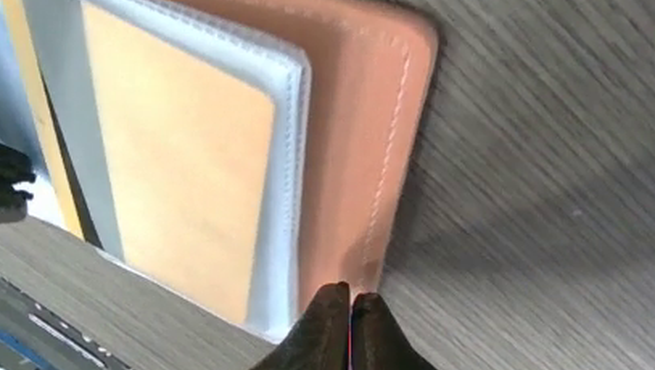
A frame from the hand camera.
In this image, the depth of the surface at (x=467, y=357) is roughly 7 in.
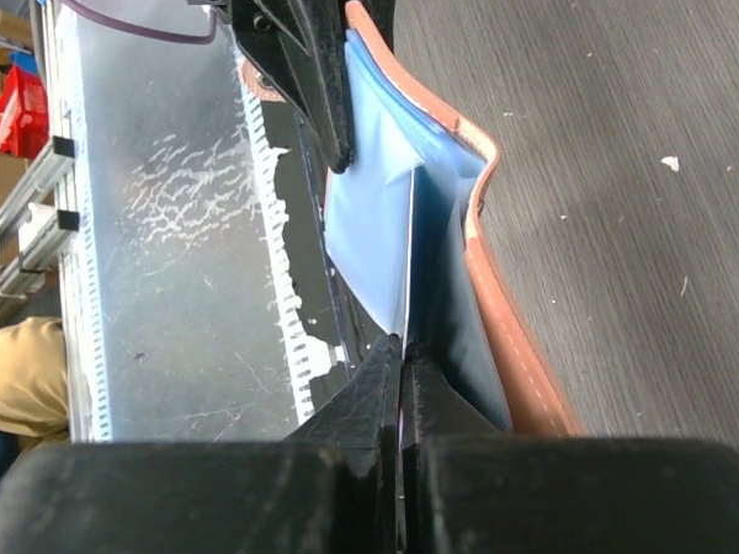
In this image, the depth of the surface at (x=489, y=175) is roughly 5 in.
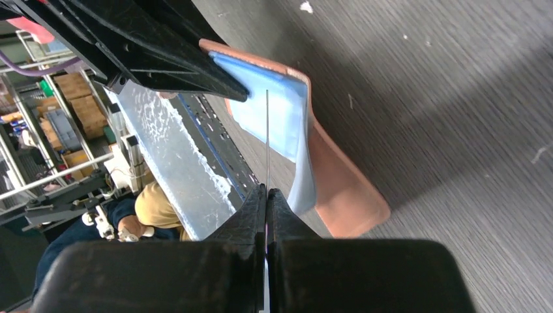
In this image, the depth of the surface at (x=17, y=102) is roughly 133 in.
